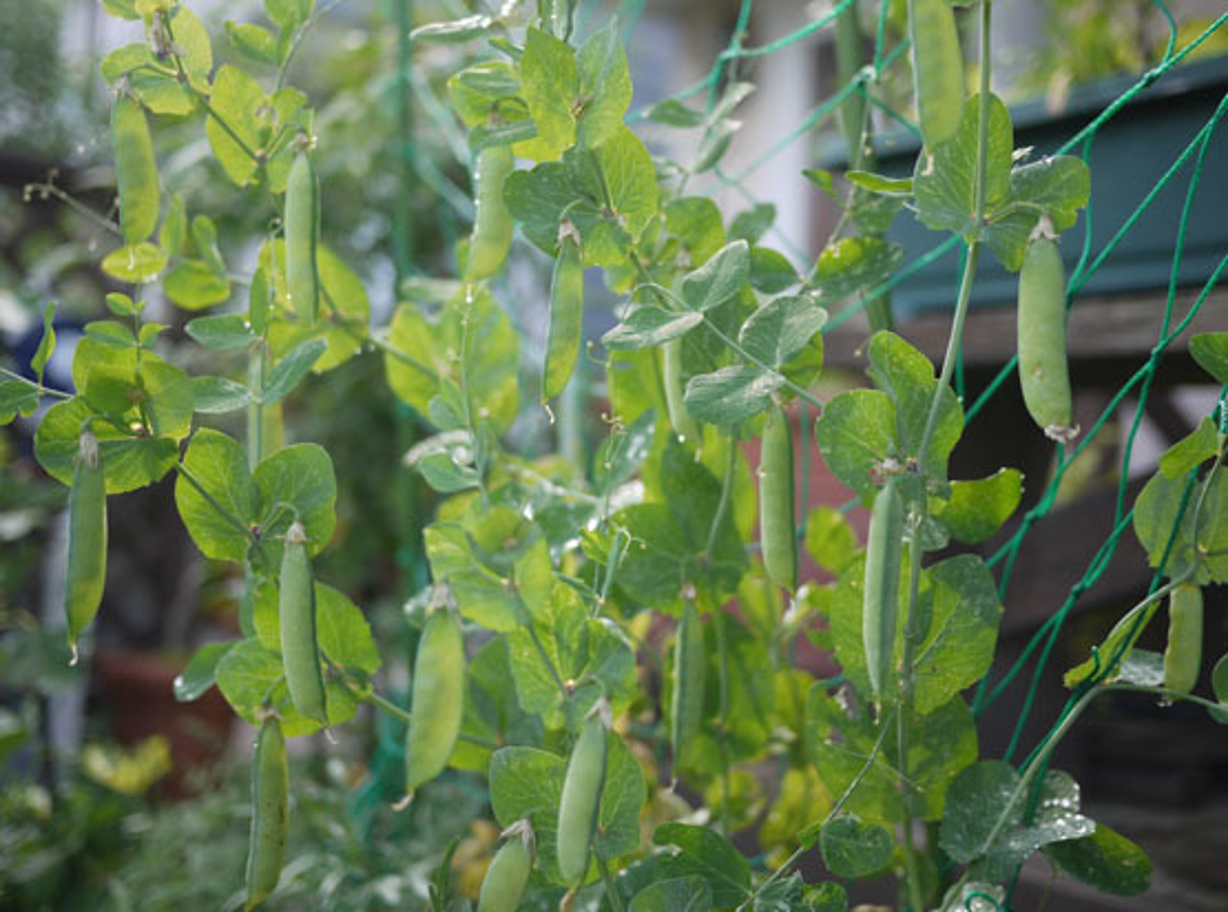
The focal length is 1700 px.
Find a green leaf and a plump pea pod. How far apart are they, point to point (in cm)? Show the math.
Green leaf: at (959, 171), depth ≈ 55.5 cm
Plump pea pod: at (85, 539), depth ≈ 58.0 cm
Difference in the image plane ≈ 31.8 cm
Depth difference = 58.0 - 55.5 = 2.5 cm
Straight-line distance = sqrt(difference in the image plane^2 + depth difference^2) = sqrt(31.8^2 + 2.5^2) = 31.9 cm
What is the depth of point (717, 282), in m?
0.587
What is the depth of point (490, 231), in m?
0.638
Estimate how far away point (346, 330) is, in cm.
75.2
